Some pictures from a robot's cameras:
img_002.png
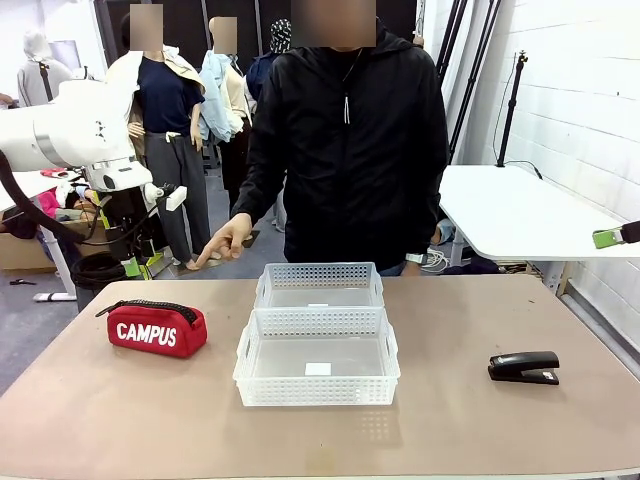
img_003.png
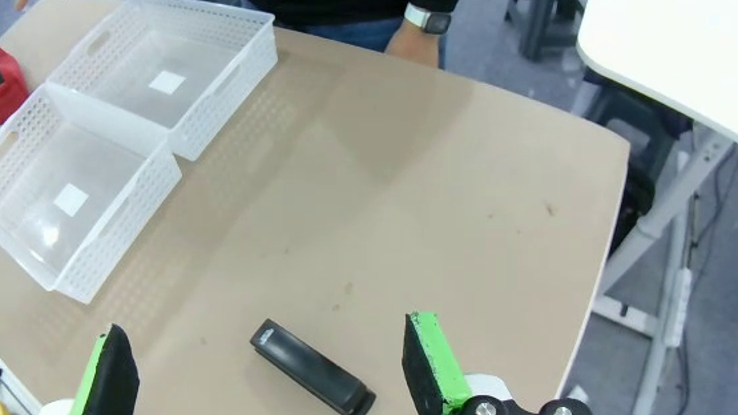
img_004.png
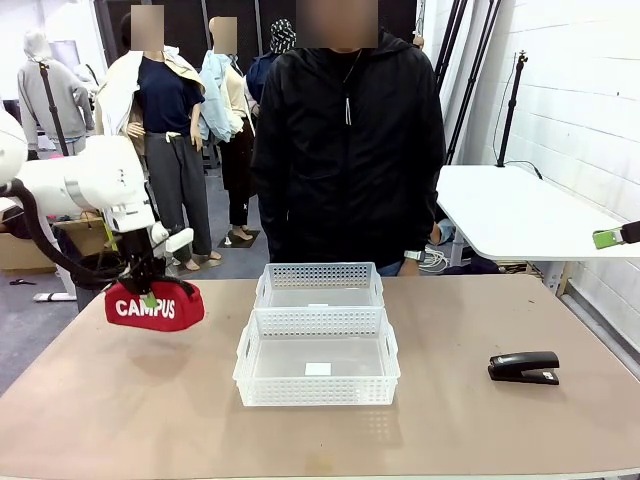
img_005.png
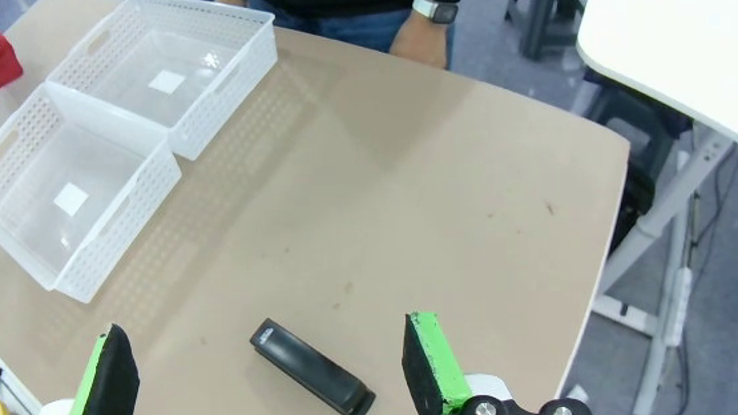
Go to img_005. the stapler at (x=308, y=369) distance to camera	15 inches
